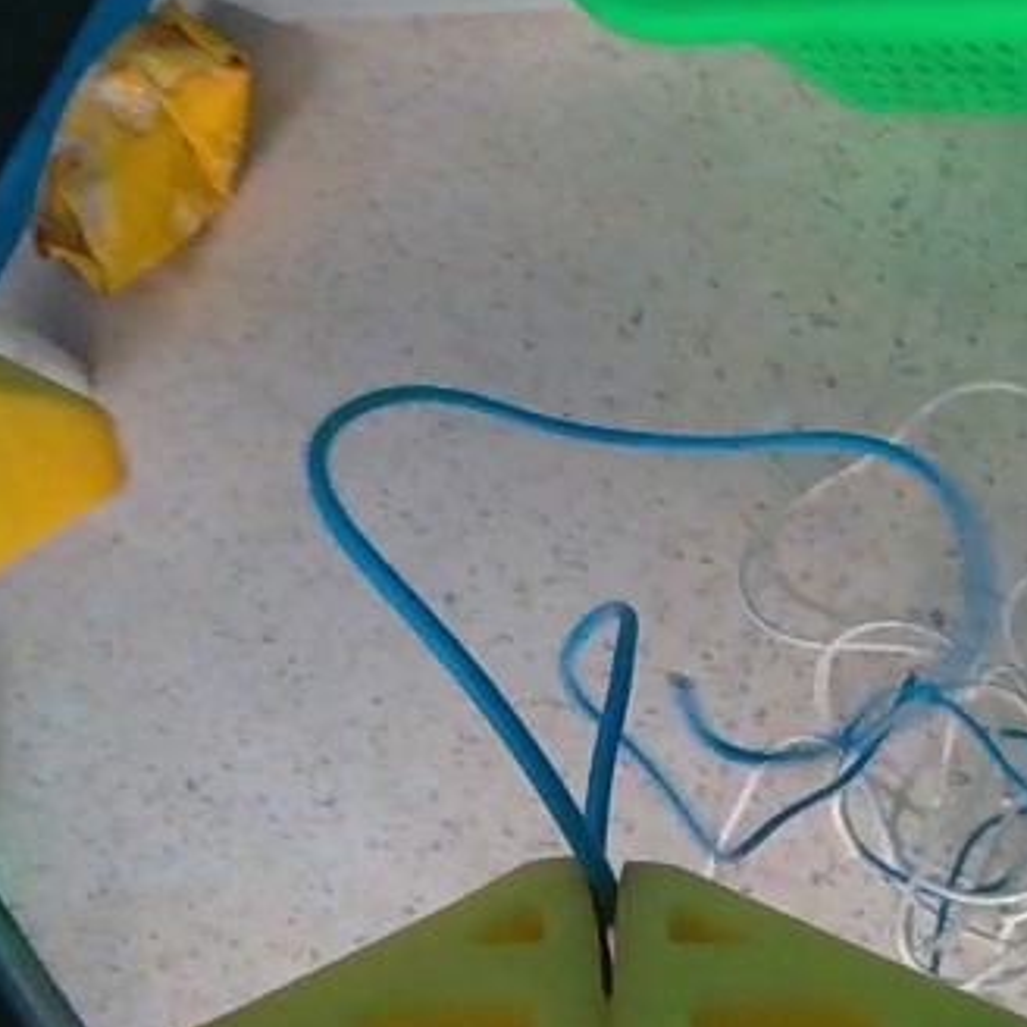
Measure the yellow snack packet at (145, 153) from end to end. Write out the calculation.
Real span ≈ 11.0 cm
Edges: (75, 264), (218, 39)
Span in the image = √((218 - 75)² + (264 - 39)²) = 267 px
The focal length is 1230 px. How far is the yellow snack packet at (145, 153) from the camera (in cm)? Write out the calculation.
Depth = focal length × real span / span in the image = 1230 × 11.0 / 267 = 50.7 cm
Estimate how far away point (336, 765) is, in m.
0.39
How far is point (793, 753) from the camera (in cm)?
30.4
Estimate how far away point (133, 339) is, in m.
0.53
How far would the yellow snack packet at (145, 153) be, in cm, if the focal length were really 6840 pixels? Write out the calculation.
Depth = focal length × real span / span in the image = 6840 × 11.0 / 267 = 281.8 cm
